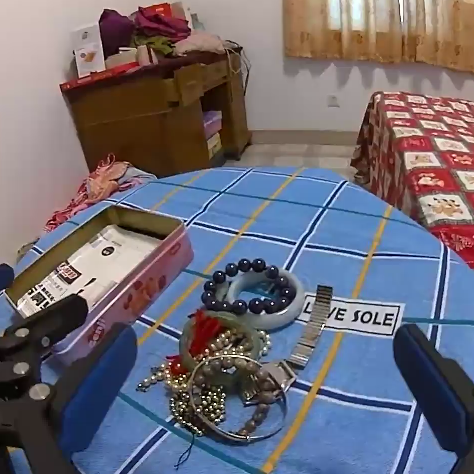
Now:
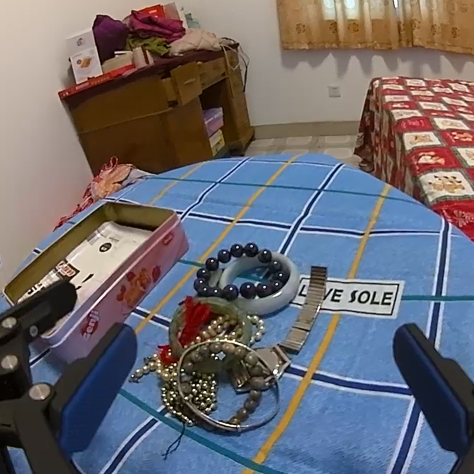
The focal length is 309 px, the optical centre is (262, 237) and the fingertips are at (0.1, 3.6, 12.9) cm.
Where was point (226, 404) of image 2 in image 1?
[234, 416]
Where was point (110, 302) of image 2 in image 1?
[116, 311]
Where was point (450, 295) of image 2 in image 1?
[447, 318]
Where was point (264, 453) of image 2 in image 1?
[271, 463]
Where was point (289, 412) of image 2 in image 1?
[295, 425]
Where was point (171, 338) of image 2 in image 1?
[182, 350]
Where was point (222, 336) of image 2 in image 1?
[230, 349]
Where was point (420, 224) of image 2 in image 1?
[421, 249]
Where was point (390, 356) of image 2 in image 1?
[391, 370]
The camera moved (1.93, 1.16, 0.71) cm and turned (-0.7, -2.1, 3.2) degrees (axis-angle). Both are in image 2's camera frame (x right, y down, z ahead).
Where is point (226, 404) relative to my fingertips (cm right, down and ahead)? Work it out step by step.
Match in image 1: (234, 416)
Lens distortion: too large to triangulate
Estimated depth ≈ 19.0 cm
Right of the camera ≈ -2.4 cm
Down from the camera ≈ 11.5 cm
Offset = (right, down, depth) − fingertips = (-2.4, 11.5, 19.0) − (0.1, 3.6, 12.9) = (-2.5, 7.9, 6.1) cm
If I closed now, would that point be between the fingertips? no
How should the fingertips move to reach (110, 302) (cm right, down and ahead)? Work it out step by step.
Match in image 1: (116, 311)
Lens distortion: too large to triangulate
Estimated depth ≈ 25.5 cm
Right of the camera ≈ -13.9 cm
Down from the camera ≈ 6.0 cm
Offset = (right, down, depth) − fingertips = (-13.9, 6.0, 25.5) − (0.1, 3.6, 12.9) = (-14.0, 2.4, 12.6) cm
If I closed now, would that point be between the fingertips? no
